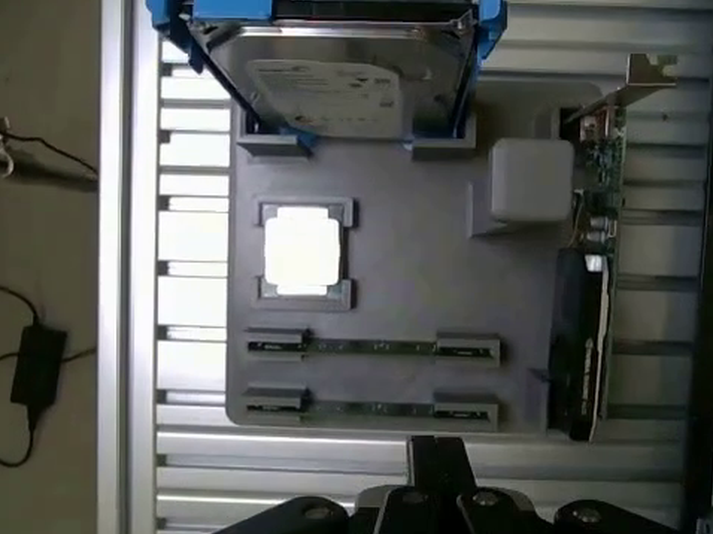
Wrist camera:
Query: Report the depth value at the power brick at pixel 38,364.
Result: 1.249 meters
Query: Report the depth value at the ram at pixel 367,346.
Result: 0.345 meters
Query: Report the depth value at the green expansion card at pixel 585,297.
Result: 0.270 meters
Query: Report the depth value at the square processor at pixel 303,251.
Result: 0.332 meters
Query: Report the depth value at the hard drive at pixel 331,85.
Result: 0.247 meters
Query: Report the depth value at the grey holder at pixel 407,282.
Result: 0.344 meters
